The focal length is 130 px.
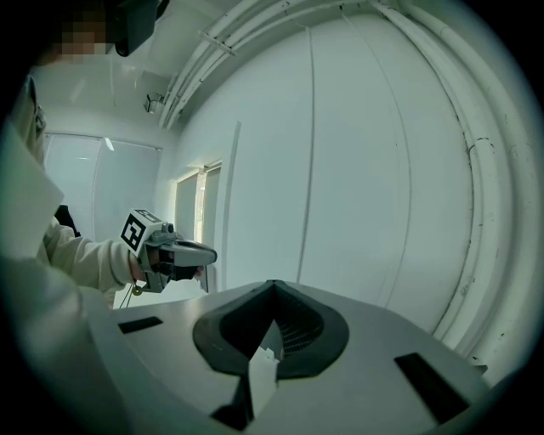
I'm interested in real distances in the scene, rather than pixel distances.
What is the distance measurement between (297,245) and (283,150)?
1.342 feet

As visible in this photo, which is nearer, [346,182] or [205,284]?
[346,182]

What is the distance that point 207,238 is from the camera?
1230mm

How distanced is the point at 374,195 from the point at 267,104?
73.2cm

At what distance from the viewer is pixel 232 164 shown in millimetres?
743

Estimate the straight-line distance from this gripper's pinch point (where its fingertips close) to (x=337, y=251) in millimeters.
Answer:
360

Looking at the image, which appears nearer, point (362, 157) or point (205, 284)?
point (362, 157)

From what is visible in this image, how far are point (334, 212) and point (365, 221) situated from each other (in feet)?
0.329

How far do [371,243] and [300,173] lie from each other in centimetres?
34.9

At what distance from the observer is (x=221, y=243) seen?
0.763 metres

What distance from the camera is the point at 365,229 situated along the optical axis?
1.108 feet

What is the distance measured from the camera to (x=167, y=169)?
2.031 meters

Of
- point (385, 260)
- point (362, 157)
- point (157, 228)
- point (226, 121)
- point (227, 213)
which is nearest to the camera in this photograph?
point (157, 228)

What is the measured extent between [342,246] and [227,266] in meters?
0.678

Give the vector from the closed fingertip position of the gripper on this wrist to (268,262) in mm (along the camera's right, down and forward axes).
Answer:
(-19, 155, 458)

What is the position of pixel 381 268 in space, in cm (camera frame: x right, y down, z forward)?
(31.7, 15.2, 29.7)

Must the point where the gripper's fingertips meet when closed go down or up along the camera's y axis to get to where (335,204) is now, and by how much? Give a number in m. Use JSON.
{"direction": "up", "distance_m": 0.094}

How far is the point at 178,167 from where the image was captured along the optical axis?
5.364 feet

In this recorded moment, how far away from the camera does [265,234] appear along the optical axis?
0.579 m

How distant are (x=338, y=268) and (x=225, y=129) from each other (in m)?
1.102

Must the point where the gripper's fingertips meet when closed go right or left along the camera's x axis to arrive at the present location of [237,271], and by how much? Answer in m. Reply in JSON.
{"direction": "left", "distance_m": 0.204}

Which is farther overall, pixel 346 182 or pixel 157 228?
pixel 346 182

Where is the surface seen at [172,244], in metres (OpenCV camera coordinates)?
(-0.202, 0.055, 0.214)

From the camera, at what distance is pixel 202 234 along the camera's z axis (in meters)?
1.317

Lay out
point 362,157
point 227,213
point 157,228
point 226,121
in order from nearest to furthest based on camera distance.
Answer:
point 157,228 < point 362,157 < point 227,213 < point 226,121

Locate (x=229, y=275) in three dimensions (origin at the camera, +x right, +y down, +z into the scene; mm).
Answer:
(-276, 372, 739)

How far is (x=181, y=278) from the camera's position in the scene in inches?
8.73
